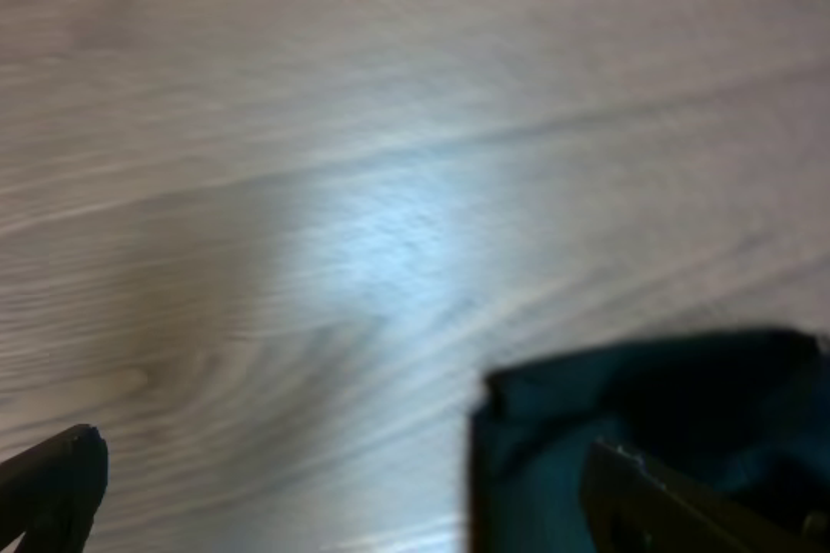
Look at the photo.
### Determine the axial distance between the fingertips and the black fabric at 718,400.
14.6 cm

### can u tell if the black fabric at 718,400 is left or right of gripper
Right

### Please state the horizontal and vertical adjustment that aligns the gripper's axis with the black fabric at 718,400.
20.7 cm right; 10.9 cm down

